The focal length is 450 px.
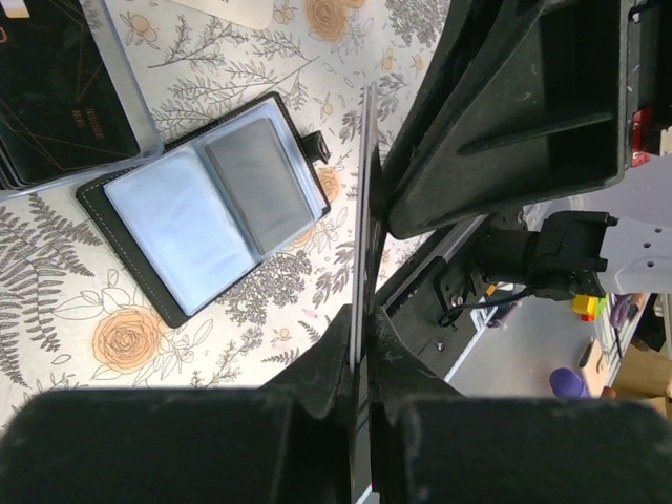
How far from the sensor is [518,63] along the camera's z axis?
0.435 ft

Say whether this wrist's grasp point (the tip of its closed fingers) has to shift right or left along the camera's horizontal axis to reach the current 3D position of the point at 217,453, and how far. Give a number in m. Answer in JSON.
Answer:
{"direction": "left", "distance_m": 0.017}

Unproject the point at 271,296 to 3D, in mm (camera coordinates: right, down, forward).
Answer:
(-49, 35, 355)

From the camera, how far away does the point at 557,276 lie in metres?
0.440

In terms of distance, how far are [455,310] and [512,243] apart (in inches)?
3.93

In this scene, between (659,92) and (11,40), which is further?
(11,40)

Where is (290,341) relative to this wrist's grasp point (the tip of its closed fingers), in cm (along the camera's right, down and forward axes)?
(-4.5, 5.3, 22.0)

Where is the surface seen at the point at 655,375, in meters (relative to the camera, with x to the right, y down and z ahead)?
(1.990, 0.768, 2.637)

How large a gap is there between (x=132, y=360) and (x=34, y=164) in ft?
0.431

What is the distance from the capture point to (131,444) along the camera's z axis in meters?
0.032

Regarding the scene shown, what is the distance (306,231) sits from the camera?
373mm

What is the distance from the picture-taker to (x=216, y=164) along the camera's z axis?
1.006 ft

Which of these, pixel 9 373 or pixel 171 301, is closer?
pixel 9 373

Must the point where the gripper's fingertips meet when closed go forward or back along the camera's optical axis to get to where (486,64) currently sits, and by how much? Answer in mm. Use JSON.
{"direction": "back", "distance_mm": 18}

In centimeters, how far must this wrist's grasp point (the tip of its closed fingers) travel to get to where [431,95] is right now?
7.8

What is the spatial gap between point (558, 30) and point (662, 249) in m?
0.339

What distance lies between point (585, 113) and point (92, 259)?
0.264 m

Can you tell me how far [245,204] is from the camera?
1.057 feet

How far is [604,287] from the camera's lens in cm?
41.4

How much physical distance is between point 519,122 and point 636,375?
3263 millimetres

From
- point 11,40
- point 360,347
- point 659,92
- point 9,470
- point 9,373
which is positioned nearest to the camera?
point 9,470

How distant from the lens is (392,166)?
0.519 feet

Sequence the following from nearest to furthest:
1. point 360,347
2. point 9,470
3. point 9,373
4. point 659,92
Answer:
1. point 9,470
2. point 360,347
3. point 659,92
4. point 9,373

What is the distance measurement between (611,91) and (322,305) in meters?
0.291

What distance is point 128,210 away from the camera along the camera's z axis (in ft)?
0.909

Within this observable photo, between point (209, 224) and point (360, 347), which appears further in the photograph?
point (209, 224)

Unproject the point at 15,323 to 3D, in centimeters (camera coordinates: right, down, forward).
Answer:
(-17.1, 3.9, 25.2)
